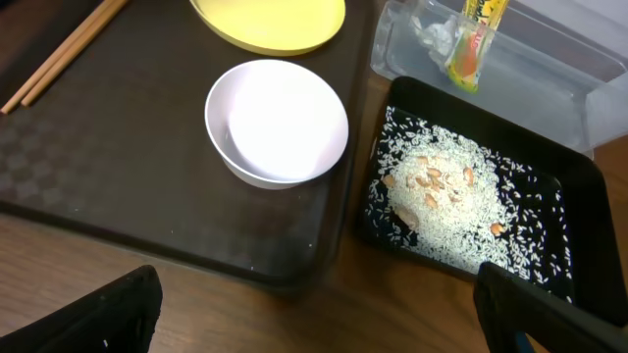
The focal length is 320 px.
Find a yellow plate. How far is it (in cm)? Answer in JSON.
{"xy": [276, 27], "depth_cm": 36.5}
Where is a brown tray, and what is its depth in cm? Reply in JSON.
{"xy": [114, 172], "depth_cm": 25.8}
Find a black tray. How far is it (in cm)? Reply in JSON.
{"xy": [596, 290], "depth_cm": 31.4}
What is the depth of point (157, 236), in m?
0.248
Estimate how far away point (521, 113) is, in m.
0.421
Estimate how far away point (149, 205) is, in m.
0.255
